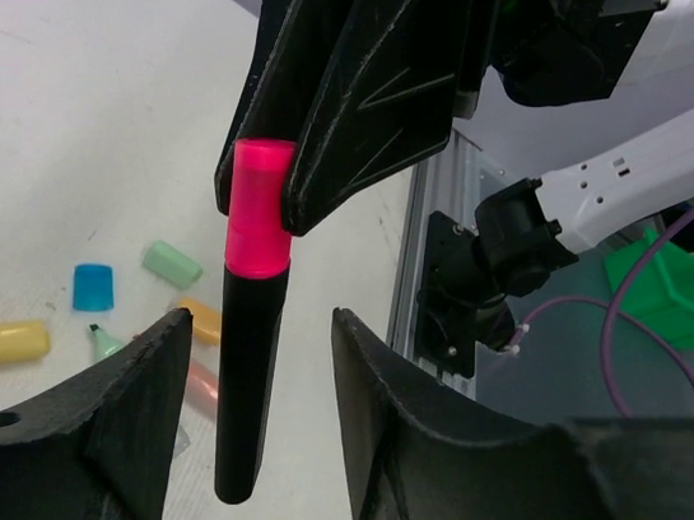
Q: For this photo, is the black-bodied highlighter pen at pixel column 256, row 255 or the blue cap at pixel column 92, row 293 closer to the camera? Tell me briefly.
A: The black-bodied highlighter pen, by the look of it.
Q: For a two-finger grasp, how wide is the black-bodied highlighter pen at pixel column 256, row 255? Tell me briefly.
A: I'd say 15 mm.
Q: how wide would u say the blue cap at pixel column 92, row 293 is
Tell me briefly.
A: 26 mm, roughly.
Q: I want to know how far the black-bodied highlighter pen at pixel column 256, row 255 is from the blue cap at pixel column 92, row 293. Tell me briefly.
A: It comes to 256 mm.
